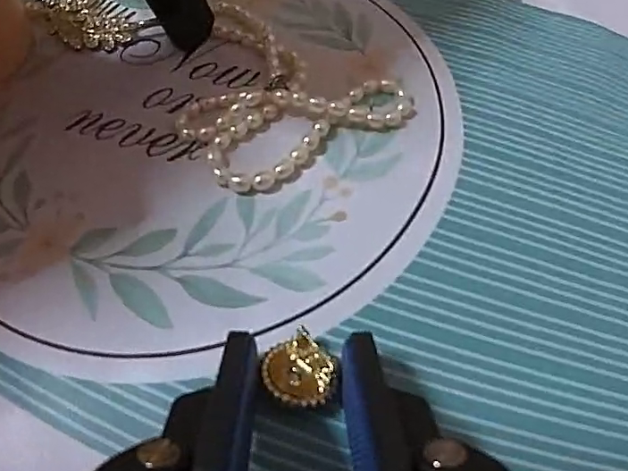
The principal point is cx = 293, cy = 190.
Relative to the camera, where is the round gold pendant? Axes are x right, y down, z forward; units are centimetres.
Answer:
(0.0, 3.9, 12.2)
